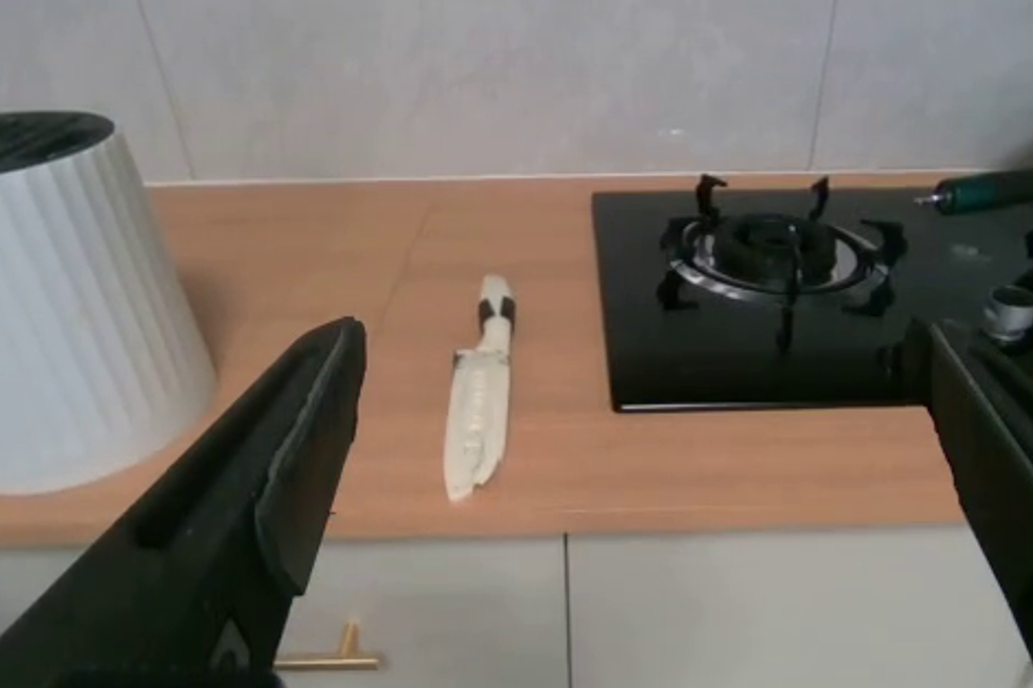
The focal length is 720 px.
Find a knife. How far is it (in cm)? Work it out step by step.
Pixel: (478, 385)
Edges: (452, 386), (508, 392)
Size in pixels = √((508 − 452)² + (392 − 386)²) = 56 px
Physical size ≈ 4.2 cm
Depth = focal length × physical size / size in pixels = 720 × 4.2 / 56 = 54.0 cm
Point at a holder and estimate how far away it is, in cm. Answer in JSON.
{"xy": [29, 300], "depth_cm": 38.2}
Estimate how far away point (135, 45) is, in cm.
82.7
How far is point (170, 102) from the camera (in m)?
0.86
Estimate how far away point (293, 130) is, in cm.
88.7
